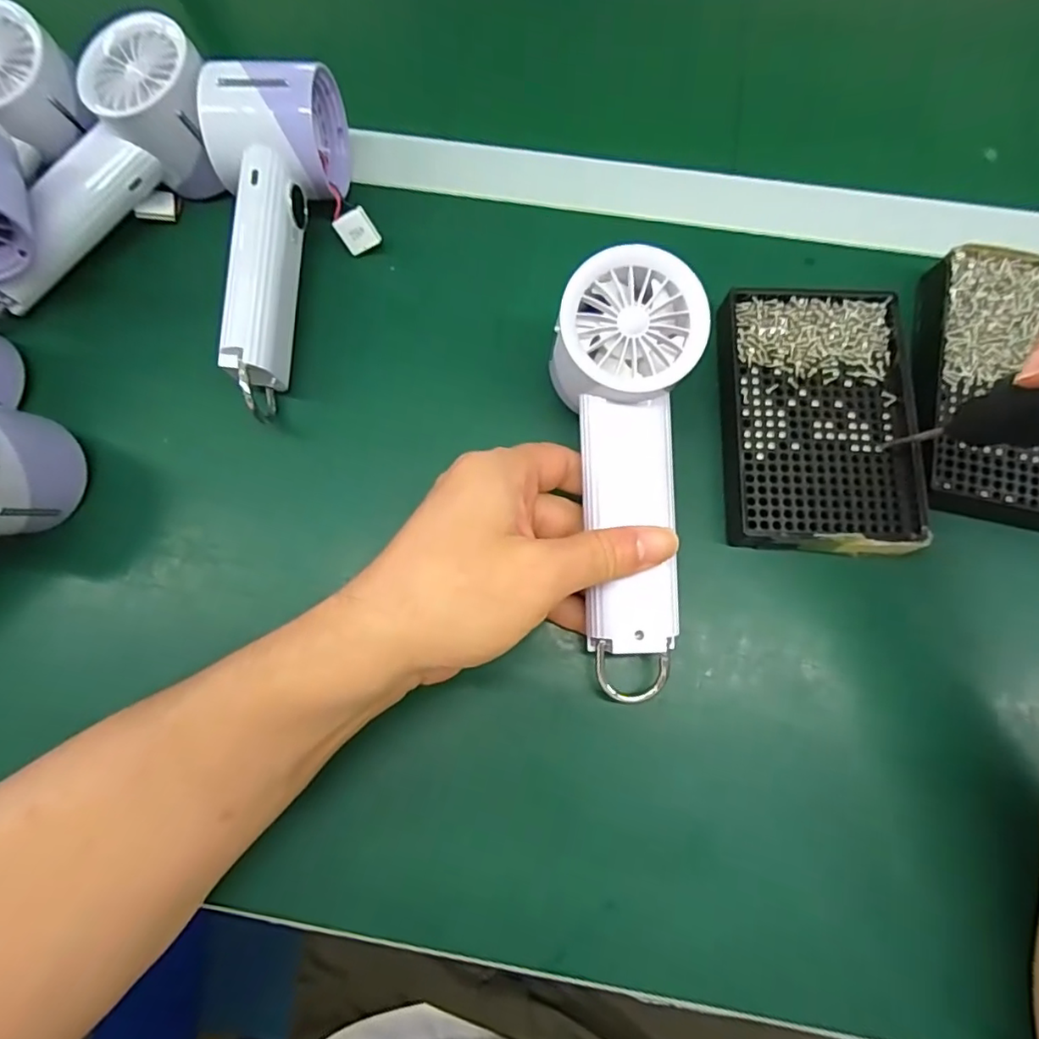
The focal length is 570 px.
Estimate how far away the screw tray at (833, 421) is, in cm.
29.7
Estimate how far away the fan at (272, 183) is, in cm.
30.3
